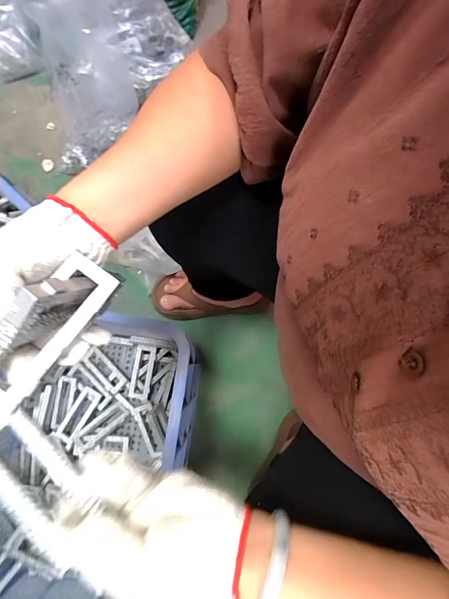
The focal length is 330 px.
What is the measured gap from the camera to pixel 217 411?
2.329ft

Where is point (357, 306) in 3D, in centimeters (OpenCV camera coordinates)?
(7.6, 0.4, 18.8)

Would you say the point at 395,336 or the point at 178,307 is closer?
the point at 395,336

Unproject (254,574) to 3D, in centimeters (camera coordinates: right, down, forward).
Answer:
(1.9, 17.5, 21.1)

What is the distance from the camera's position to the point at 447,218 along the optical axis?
0.489 feet

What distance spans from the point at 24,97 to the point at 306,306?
0.981 m

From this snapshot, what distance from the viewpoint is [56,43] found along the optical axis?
65.1 cm

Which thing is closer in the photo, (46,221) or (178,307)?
(46,221)

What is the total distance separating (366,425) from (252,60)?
0.243 meters

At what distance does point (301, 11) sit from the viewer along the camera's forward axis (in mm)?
190

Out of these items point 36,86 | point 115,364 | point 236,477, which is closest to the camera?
point 236,477

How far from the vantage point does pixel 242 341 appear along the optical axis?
75.7 centimetres

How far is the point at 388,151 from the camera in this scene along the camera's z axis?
16.0cm

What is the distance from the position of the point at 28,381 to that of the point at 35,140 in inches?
33.30

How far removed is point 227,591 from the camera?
0.668 ft

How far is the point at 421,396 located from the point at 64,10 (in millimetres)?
891

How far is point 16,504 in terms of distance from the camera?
0.733ft

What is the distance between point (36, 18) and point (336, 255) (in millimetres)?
814

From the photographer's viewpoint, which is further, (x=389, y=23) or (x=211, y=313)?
(x=211, y=313)

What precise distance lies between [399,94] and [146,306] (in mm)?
670

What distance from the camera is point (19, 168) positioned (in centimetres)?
82.0

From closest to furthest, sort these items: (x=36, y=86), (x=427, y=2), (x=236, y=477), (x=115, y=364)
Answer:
(x=427, y=2) < (x=236, y=477) < (x=115, y=364) < (x=36, y=86)

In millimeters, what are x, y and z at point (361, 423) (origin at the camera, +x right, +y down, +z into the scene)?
(77, 69, 185)
